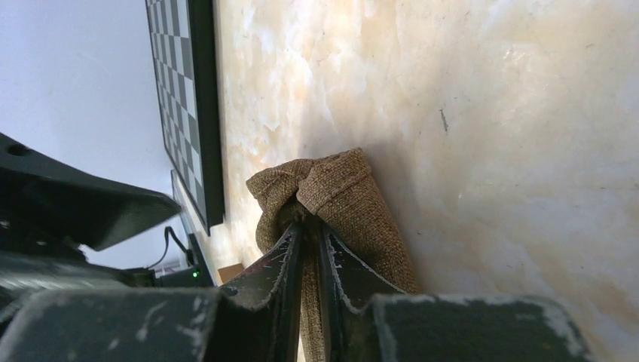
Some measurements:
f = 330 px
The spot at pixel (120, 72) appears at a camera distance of 58 centimeters.
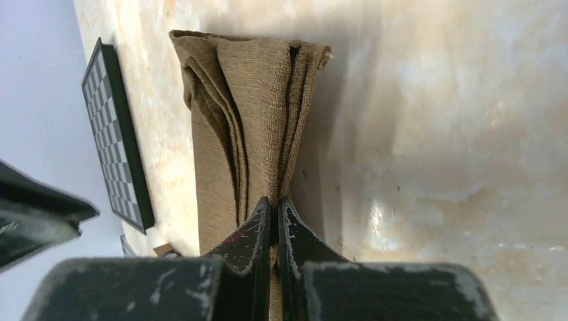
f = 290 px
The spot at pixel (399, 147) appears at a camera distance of 13 centimeters.
